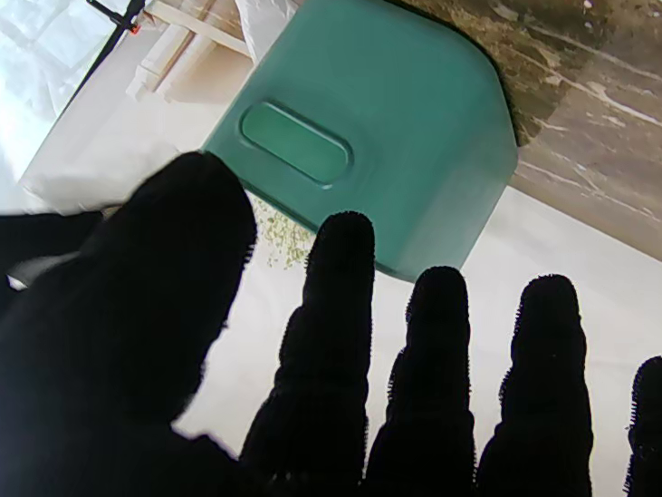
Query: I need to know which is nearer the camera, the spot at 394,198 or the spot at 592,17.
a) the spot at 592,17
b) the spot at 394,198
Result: a
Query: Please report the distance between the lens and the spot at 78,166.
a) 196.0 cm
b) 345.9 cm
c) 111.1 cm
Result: c
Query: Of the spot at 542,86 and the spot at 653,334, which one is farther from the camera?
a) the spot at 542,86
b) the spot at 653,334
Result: b
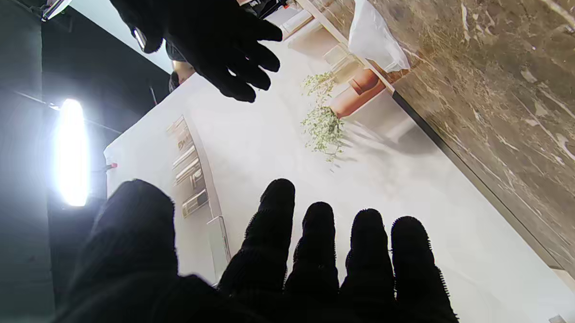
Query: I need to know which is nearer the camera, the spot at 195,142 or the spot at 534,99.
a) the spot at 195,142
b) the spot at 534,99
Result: b
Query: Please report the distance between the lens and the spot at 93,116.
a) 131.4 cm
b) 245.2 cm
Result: b
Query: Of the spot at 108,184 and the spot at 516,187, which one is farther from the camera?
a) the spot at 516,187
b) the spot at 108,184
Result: b
